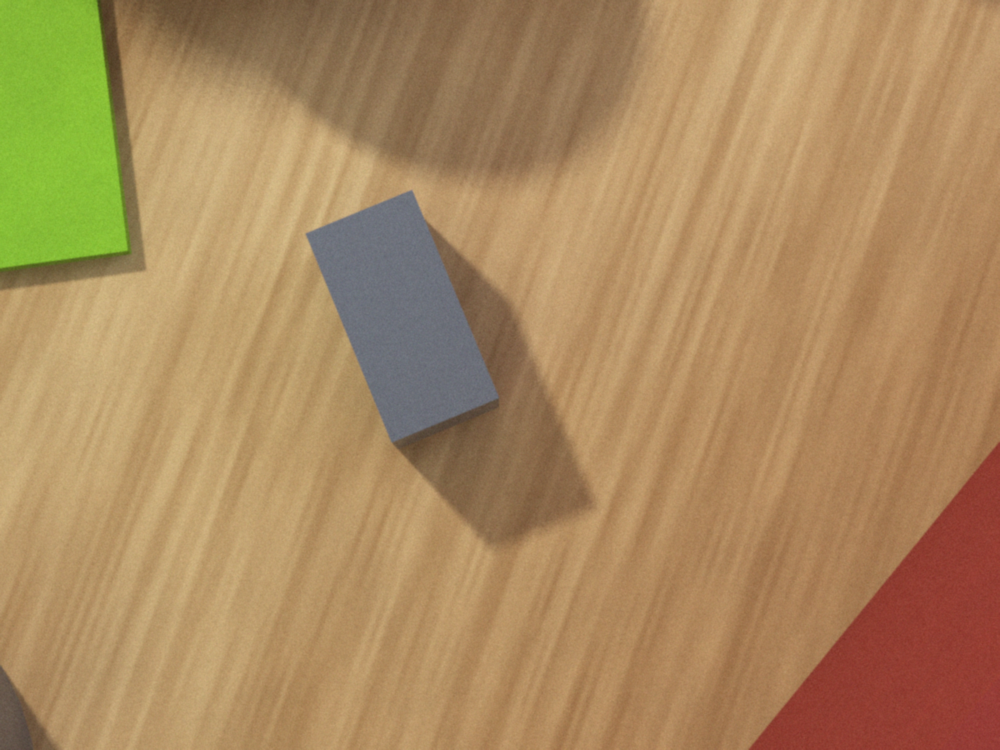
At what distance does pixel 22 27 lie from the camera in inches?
15.13

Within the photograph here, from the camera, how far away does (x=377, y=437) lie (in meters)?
0.382

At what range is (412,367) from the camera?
0.359 m

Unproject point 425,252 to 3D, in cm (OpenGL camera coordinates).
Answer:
(-1.3, 2.2, -36.1)

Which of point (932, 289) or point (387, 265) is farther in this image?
point (932, 289)

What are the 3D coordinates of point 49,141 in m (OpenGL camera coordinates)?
(-0.086, 0.045, -0.382)

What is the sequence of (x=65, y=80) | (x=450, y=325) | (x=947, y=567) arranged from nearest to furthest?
(x=947, y=567)
(x=450, y=325)
(x=65, y=80)

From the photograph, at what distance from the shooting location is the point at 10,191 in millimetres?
382

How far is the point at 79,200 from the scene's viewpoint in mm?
381

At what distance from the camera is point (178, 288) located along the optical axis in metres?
0.384

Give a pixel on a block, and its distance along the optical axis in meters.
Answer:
(403, 319), 0.360 meters

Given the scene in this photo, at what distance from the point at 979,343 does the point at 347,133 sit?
12.8 cm

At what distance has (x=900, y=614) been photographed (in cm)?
34.4

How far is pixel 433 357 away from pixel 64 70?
0.307 feet

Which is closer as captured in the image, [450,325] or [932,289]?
[450,325]

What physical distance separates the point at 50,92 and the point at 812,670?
18.2cm

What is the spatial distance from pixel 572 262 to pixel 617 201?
0.049 feet

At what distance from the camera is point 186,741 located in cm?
37.7
